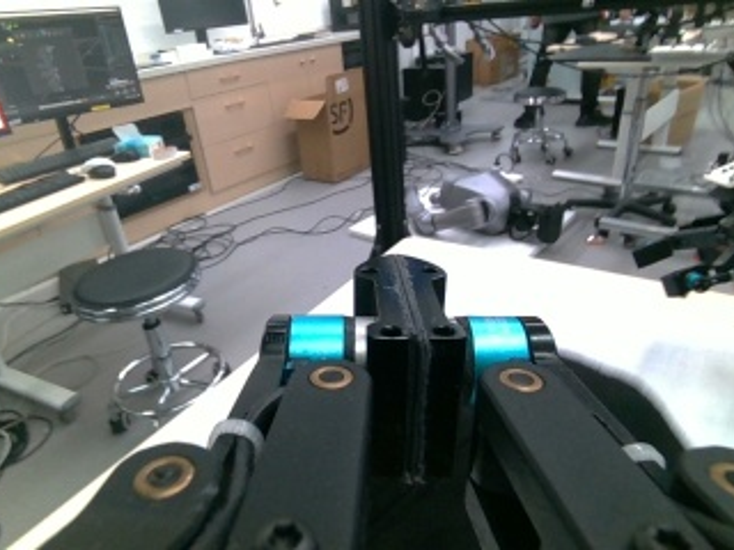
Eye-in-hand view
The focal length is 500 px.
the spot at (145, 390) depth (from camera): 5 feet
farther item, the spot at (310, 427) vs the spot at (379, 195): the spot at (379, 195)
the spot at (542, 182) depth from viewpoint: 10 feet
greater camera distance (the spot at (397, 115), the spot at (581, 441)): the spot at (397, 115)
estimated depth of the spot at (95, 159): 5 feet
